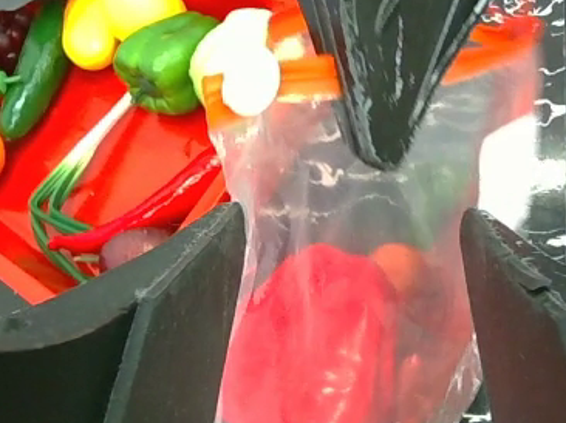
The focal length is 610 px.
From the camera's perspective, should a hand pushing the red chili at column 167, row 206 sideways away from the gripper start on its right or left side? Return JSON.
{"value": "right"}
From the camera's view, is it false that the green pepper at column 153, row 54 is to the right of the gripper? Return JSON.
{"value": "yes"}
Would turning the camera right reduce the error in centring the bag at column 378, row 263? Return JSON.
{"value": "yes"}
